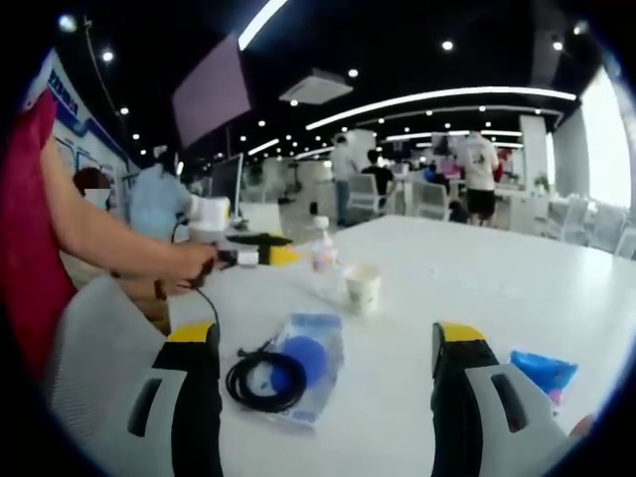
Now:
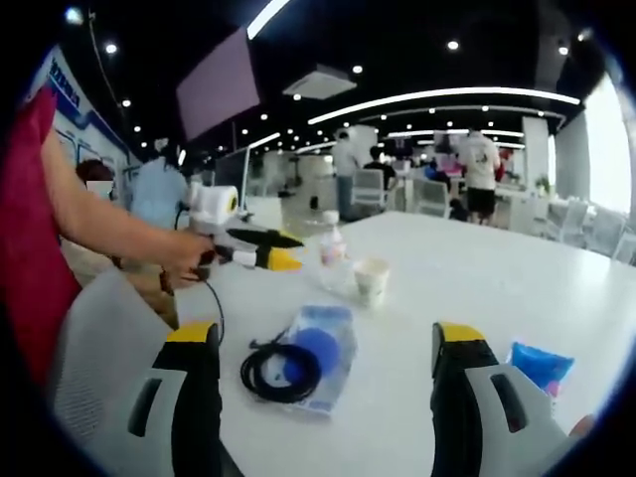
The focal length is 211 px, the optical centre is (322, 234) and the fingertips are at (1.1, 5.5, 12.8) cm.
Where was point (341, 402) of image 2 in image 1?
[326, 413]
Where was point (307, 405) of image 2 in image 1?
[291, 416]
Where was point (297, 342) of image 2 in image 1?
[285, 350]
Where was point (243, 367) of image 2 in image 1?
[229, 375]
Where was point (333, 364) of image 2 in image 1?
[320, 373]
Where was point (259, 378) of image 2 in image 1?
[245, 387]
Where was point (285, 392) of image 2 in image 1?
[270, 401]
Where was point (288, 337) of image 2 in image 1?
[276, 345]
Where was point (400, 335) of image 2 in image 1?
[393, 343]
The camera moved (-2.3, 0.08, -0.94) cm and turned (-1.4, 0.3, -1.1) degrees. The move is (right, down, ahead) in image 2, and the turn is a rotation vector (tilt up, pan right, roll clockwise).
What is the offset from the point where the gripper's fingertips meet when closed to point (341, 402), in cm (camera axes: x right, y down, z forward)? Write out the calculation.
Match in image 1: (326, 413)
Lens distortion: too large to triangulate
Depth ~ 20.3 cm
Right of the camera ~ 2.4 cm
Down from the camera ~ 21.3 cm
From the fingertips = (right, down, depth) - fingertips = (2.4, 21.3, 20.3) - (1.1, 5.5, 12.8) = (1.3, 15.8, 7.5) cm
Between the fingers? no
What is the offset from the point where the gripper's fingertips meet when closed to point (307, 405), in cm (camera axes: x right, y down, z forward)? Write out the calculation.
Match in image 1: (291, 416)
Lens distortion: too large to triangulate
Depth ~ 19.0 cm
Right of the camera ~ -1.8 cm
Down from the camera ~ 20.6 cm
From the fingertips = (right, down, depth) - fingertips = (-1.8, 20.6, 19.0) - (1.1, 5.5, 12.8) = (-2.9, 15.1, 6.2) cm
Between the fingers? no
